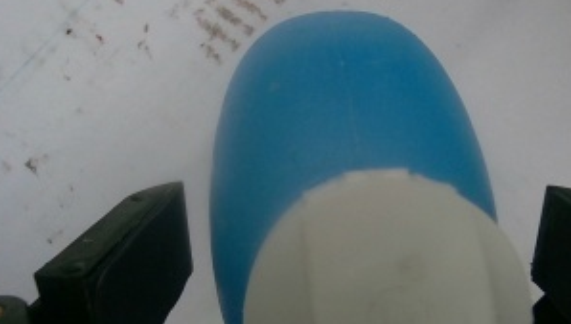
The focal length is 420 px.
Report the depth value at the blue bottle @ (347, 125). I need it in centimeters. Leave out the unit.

6.2

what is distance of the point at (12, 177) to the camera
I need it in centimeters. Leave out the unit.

24.1

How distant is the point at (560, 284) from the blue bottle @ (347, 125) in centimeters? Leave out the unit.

6.2

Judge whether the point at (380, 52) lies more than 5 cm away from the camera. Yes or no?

yes

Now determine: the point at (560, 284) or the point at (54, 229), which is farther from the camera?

point at (54, 229)

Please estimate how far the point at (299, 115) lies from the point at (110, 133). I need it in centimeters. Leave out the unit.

19.9

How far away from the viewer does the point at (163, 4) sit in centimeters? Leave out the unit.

23.6

